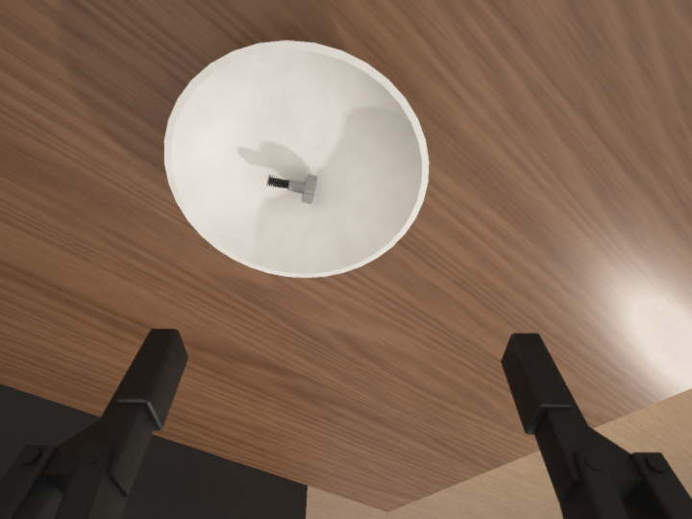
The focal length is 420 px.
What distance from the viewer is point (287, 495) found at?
2.177ft

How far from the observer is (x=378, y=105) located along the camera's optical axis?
0.182 m

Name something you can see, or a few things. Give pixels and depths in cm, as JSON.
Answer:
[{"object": "bolt", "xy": [297, 186], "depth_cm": 20.9}, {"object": "bowl", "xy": [295, 137], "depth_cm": 20.3}]

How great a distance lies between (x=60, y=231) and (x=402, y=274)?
20.3cm

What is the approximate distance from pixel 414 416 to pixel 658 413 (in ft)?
8.270

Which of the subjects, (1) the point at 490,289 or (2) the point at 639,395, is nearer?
(1) the point at 490,289

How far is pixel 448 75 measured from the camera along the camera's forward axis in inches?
7.42

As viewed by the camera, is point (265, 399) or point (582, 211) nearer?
point (582, 211)

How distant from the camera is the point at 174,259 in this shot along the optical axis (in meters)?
0.256

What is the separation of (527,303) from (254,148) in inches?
8.02

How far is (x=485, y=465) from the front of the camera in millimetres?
446

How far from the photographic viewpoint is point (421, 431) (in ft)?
1.302

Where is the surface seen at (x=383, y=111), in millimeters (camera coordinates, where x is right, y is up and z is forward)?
(16, 65, 183)

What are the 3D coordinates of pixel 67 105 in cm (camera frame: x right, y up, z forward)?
(-12.9, 7.2, 19.5)

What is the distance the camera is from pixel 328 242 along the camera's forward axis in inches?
9.10

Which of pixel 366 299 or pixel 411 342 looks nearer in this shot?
pixel 366 299

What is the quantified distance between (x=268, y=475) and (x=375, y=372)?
1.431 feet

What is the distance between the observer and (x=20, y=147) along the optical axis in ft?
0.684
